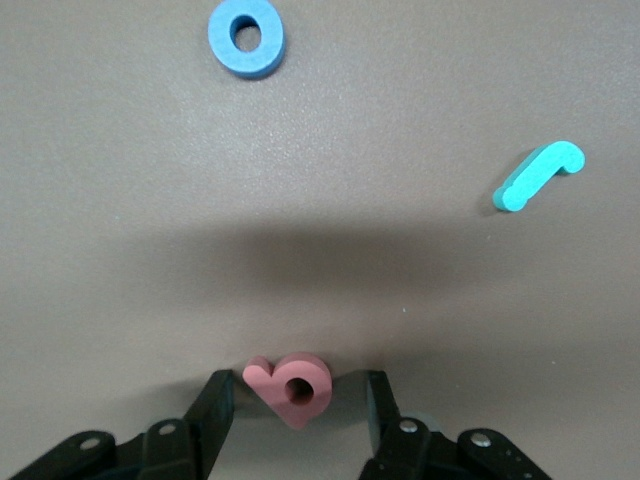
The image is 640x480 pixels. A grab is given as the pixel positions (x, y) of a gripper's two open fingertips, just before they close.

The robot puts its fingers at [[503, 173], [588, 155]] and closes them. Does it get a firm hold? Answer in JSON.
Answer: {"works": false, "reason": "finger_hits_object"}

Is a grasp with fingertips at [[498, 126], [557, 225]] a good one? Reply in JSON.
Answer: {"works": true}

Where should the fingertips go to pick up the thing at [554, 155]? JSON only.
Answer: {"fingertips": [[506, 132], [554, 215]]}

